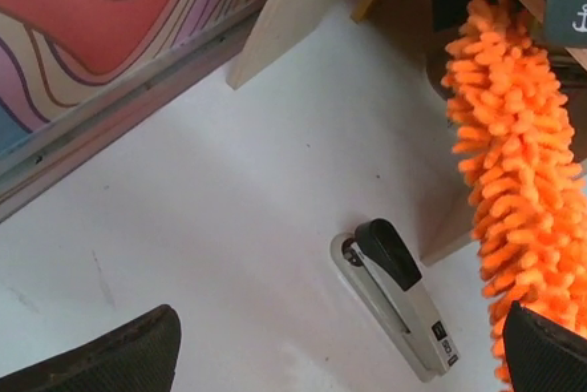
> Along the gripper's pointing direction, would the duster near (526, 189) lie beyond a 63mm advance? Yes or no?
yes
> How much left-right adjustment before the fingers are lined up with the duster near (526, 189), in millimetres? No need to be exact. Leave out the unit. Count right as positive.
+101
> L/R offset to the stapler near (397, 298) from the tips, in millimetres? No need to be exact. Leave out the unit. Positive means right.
+45
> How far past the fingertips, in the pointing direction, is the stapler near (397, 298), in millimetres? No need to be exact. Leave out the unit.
172
